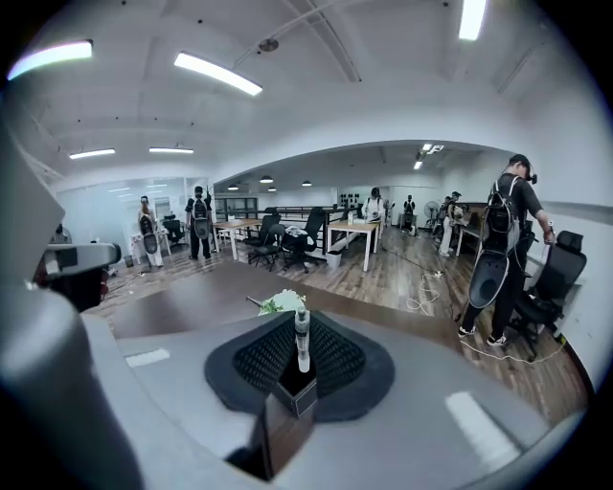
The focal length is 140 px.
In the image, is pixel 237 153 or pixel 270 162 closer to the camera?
pixel 270 162

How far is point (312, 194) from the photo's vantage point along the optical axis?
16.324 feet

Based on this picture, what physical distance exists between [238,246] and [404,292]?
4.027 meters

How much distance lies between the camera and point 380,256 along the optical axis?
2.982 m

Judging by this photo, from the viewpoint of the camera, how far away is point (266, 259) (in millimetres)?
2875

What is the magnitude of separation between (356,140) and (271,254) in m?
2.362

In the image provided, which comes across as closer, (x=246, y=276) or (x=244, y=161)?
(x=246, y=276)

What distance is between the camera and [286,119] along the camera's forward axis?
256.5cm

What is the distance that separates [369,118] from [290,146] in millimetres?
1603

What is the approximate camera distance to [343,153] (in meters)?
4.681

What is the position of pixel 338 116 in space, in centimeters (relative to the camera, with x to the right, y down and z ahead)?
(59.2, -218.0, 203.0)

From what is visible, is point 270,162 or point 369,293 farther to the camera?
point 270,162

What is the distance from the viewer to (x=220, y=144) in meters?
4.060

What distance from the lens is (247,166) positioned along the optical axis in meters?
3.539

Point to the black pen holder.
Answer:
[292, 390]

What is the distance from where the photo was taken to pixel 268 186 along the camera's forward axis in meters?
5.041

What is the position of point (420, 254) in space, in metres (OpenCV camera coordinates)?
(2.748, 0.305, 2.919)

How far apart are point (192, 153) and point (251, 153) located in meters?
2.562
